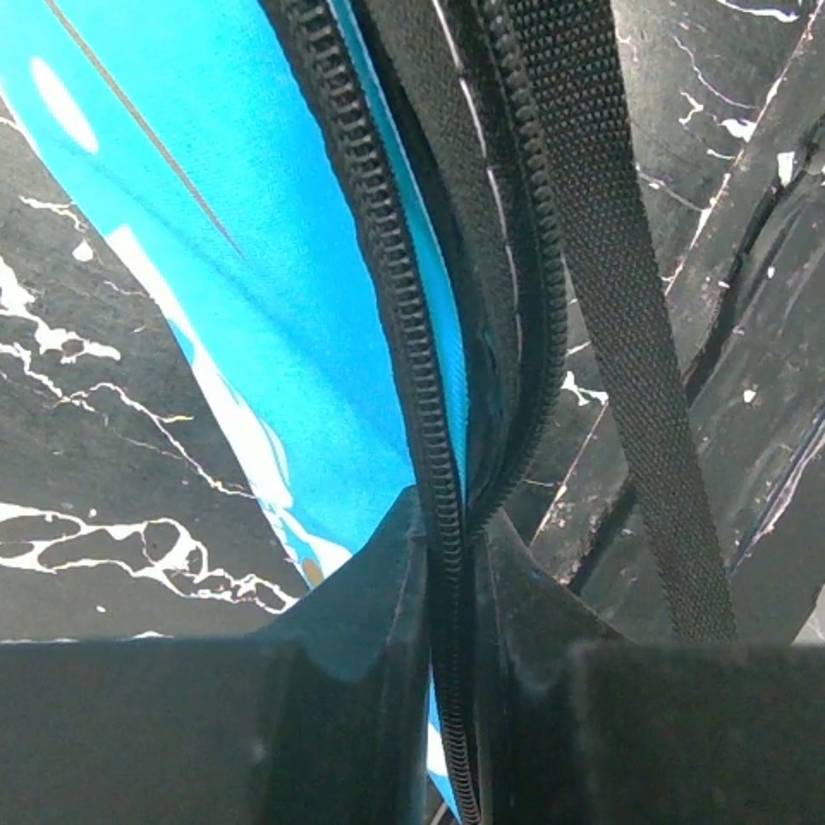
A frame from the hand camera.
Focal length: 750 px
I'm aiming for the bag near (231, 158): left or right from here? Left.
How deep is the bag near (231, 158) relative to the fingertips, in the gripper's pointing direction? Estimated 97 millimetres.
